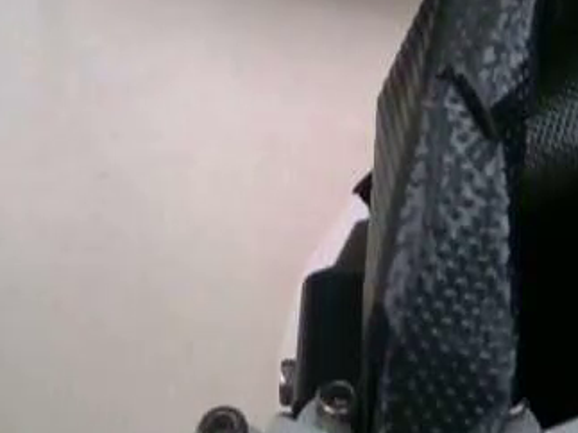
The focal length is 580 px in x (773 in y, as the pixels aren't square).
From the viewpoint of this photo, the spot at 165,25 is 36 centimetres away.
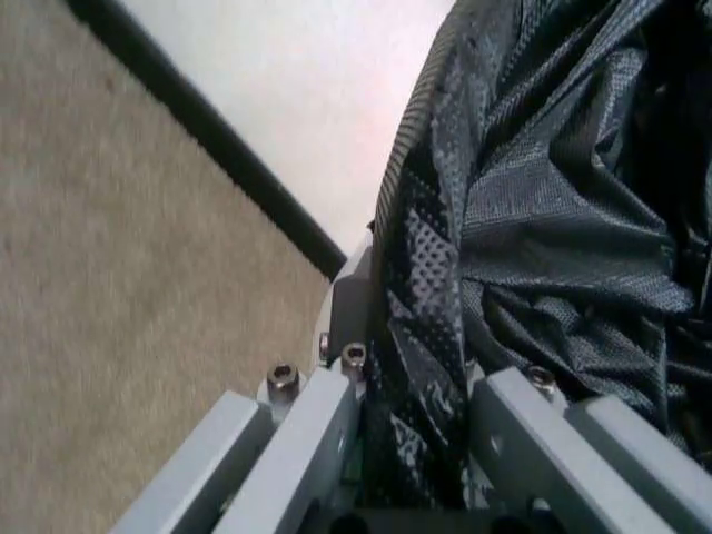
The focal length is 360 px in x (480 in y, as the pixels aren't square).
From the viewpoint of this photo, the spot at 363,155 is 46 centimetres away.
